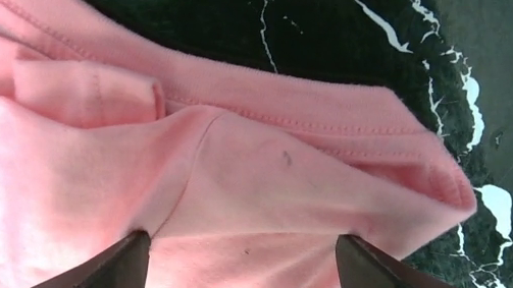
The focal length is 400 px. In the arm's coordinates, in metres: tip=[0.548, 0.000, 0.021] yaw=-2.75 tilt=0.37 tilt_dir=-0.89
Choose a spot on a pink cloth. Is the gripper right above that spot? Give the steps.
Pink cloth: at (70, 133)
Going straight down, the gripper lands at: (241, 241)
Gap right in the picture ≈ -0.052 m
Gap up in the picture ≈ 0.045 m
Picture right, in the arm's axes = (cos(yaw), sin(yaw)) = (cos(-2.75), sin(-2.75)) = (-0.924, -0.382)
Picture up, in the arm's axes = (-sin(yaw), cos(yaw)) = (0.382, -0.924)
Move = gap right × picture right + gap up × picture up = -0.052 × (-0.924, -0.382) + 0.045 × (0.382, -0.924) = (0.065, -0.022) m
New position = tip + move = (0.548, 0.000) + (0.065, -0.022) = (0.613, -0.022) m
Distance to move = √(0.065² + (-0.022)²) = 0.069 m
Lined up (within 0.02 m)? 0.069 ≥ 0.02, so no
